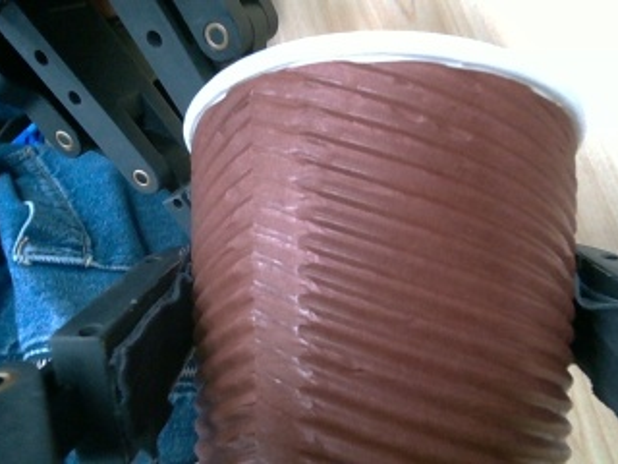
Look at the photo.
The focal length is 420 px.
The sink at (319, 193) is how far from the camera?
There isn't a sink in this view.
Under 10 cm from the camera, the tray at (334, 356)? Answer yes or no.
I can't find the tray in this picture.
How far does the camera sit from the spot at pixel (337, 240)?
5.8 cm
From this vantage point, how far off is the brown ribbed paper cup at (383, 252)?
5.7 cm
